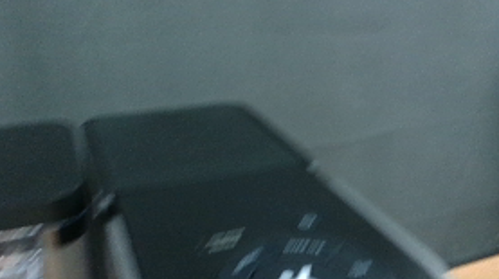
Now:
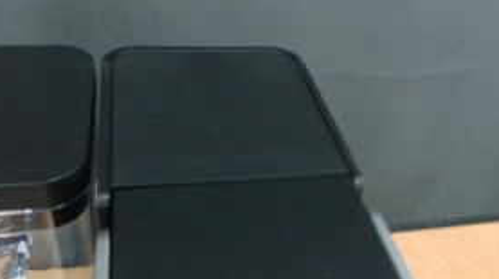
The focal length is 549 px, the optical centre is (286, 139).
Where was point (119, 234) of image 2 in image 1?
[129, 214]
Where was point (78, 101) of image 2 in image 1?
[68, 150]
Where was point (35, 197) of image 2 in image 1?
[45, 212]
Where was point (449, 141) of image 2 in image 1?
[387, 199]
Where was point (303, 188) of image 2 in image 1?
[269, 174]
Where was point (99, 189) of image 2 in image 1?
[105, 192]
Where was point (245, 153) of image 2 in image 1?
[217, 162]
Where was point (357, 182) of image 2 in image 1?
[311, 168]
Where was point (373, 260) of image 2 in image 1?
[334, 203]
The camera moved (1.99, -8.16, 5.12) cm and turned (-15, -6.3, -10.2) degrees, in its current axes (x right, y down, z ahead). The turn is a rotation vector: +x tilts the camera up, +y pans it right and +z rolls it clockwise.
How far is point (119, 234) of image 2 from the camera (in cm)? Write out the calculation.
Same point in image 1: (129, 214)
Lens distortion: small
Without the rotation = (129, 214) rotated by (15, 6.3, 10.2) degrees = (194, 47)
Parallax in y = 47 - 234 = -187 px
Pixels from centre = 47 - 139 = -92 px
Depth = (focal length × move down - pixels from centre × move ahead) / parallax = (549 × (-8.16) - (-92) × 5.12) / (-187) = (-4479.84 - (-471.04)) / (-187) = -4008.8 / (-187) = 21.4 cm
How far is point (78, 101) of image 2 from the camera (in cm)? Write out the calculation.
Same point in image 1: (68, 150)
Lens distortion: small
Without the rotation = (68, 150) rotated by (15, 6.3, 10.2) degrees = (143, -28)
Parallax in y = -28 - 101 = -129 px
Pixels from centre = -28 - 139 = -167 px
Depth = (focal length × move down - pixels from centre × move ahead) / parallax = (549 × (-8.16) - (-167) × 5.12) / (-129) = (-4479.84 - (-855.04)) / (-129) = -3624.8 / (-129) = 28.1 cm
